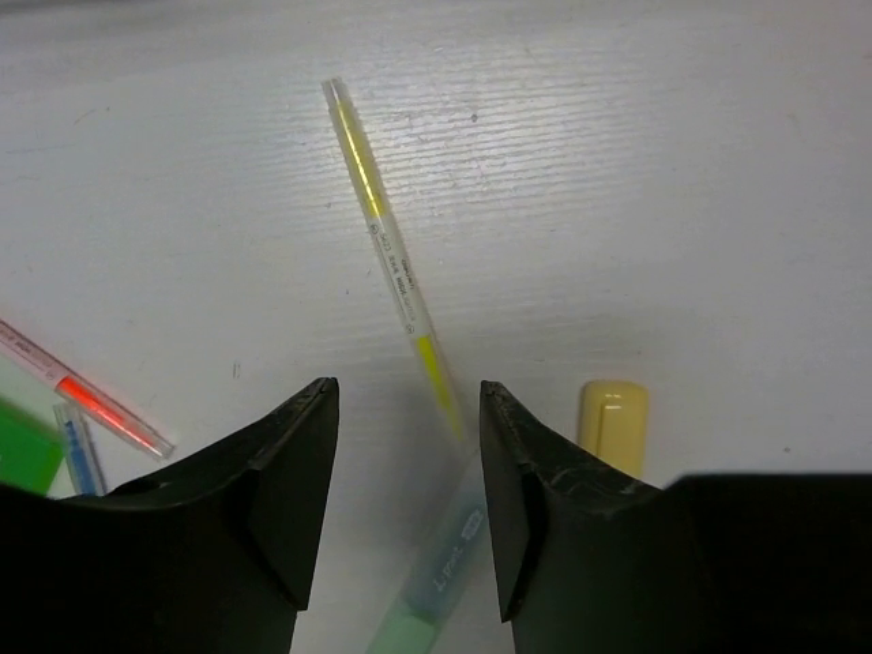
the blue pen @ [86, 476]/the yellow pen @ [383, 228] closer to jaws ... the yellow pen
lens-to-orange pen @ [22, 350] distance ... 224 millimeters
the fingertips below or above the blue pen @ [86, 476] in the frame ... above
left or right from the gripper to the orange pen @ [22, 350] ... left
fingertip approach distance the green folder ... 22 millimeters
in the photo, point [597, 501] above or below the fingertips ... below
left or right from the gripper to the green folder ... left
